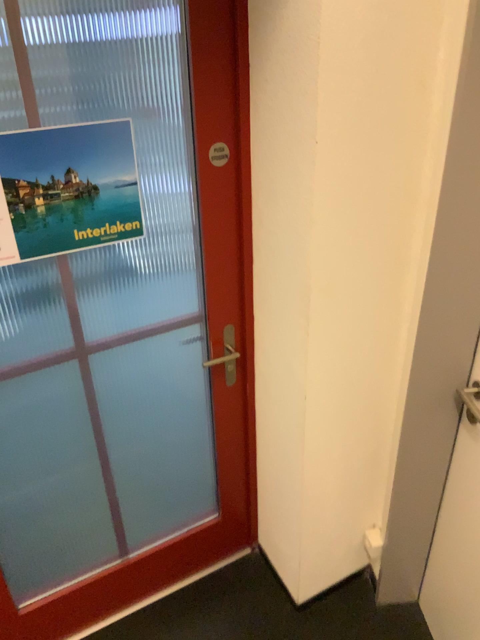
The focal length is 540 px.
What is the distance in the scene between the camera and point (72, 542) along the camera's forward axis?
7.48ft

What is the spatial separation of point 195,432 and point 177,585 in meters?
0.67

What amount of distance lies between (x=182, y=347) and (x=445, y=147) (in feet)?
3.06

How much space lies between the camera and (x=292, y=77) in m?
1.15

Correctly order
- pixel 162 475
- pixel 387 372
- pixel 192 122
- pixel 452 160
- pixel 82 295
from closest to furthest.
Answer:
pixel 452 160 → pixel 192 122 → pixel 387 372 → pixel 162 475 → pixel 82 295

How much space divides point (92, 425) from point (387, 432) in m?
0.93

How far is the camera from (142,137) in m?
1.30

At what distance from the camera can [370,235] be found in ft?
4.38

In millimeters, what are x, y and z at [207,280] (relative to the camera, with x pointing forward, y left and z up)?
(1547, 91, 95)

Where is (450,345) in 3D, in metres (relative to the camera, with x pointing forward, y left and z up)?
(1.41, -0.55, -0.08)

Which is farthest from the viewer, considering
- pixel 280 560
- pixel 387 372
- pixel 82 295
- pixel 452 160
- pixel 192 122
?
pixel 82 295

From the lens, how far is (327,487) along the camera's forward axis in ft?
5.65

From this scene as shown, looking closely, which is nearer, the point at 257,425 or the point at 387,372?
the point at 387,372

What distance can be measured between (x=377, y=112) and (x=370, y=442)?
3.36ft

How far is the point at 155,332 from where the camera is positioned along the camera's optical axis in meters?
1.61

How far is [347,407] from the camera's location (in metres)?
1.60

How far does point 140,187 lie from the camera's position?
4.46ft

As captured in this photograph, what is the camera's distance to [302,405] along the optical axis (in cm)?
153

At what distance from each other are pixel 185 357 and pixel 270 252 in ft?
1.53

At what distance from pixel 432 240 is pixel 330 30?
1.73 feet

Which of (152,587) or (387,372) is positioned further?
(152,587)

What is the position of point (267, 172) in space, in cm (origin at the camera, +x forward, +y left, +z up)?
(136, -7, 36)

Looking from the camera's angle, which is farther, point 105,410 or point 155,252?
point 155,252
